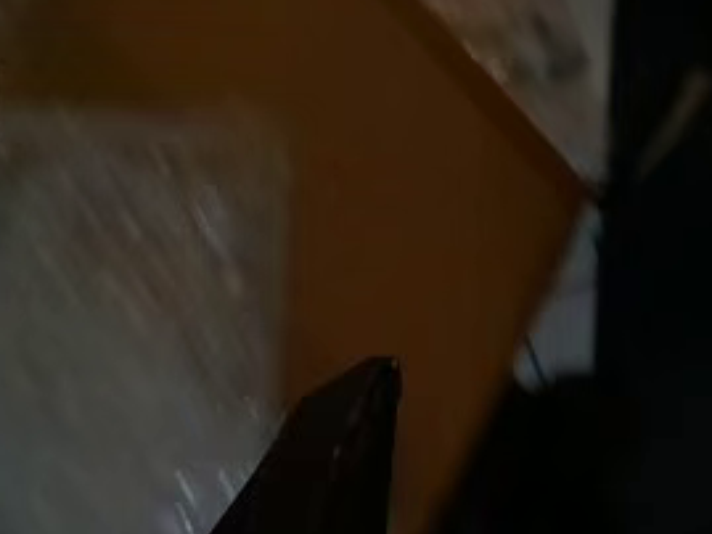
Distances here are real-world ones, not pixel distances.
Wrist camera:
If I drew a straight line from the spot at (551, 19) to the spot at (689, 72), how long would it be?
3.8 in.
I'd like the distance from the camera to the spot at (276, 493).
3.4 in.
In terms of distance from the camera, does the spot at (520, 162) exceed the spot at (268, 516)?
Yes.
